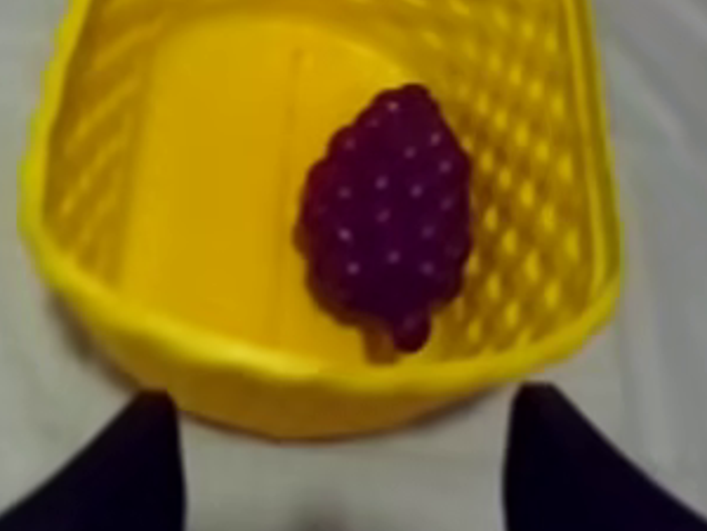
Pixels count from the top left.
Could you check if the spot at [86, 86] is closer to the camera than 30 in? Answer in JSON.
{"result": true}
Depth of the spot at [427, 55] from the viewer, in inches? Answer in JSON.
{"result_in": 15.8}
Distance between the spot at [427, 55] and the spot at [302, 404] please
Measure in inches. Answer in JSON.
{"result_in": 7.9}
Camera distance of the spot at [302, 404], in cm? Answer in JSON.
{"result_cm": 26.0}
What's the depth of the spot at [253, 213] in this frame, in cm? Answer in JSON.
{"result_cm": 36.4}
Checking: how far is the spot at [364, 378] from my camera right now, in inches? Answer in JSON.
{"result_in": 9.2}
